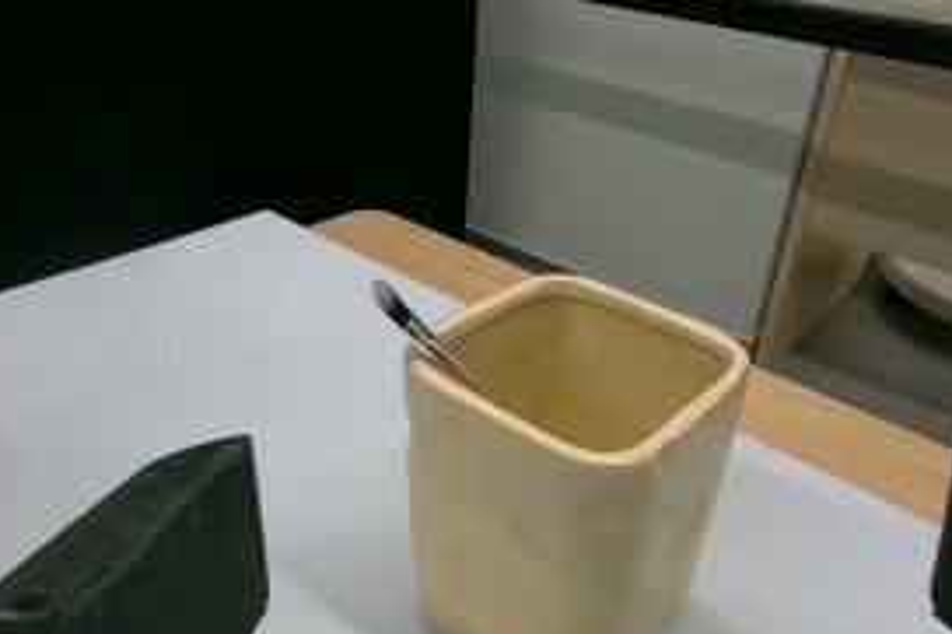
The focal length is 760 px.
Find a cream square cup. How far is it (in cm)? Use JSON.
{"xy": [565, 478], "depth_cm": 18.6}
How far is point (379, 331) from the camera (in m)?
0.433
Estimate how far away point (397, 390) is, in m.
0.387
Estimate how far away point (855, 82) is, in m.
1.209
